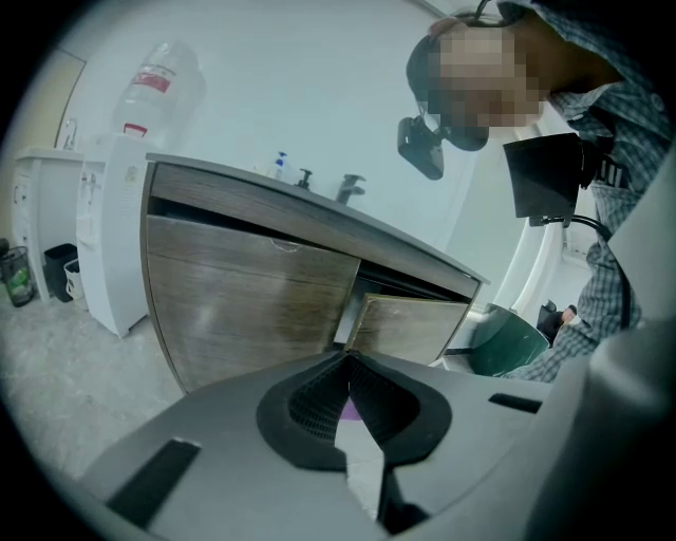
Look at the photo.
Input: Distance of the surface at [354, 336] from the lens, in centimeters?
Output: Roughly 27.1 cm from the viewpoint.
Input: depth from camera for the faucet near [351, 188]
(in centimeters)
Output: About 55.2 cm.
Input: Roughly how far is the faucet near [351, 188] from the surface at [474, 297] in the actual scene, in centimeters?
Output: Best guess: 55.0 cm.
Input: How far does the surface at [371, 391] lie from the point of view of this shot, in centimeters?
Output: Looks like 7.9 cm.
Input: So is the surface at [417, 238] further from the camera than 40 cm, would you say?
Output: yes
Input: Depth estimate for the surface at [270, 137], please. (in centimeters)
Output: The depth is 51.7 cm.
